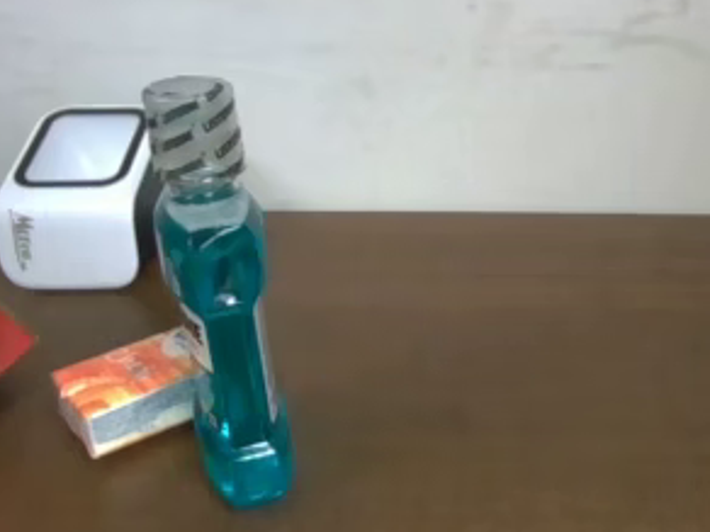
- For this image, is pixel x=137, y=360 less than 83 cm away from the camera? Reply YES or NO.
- YES
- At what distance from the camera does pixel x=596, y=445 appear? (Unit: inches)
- 14.2 in
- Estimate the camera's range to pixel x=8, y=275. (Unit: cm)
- 54.4 cm
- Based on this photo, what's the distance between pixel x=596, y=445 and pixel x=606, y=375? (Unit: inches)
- 2.4 in
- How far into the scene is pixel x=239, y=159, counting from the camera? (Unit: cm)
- 30.2 cm
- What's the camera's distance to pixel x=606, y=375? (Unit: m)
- 0.412 m
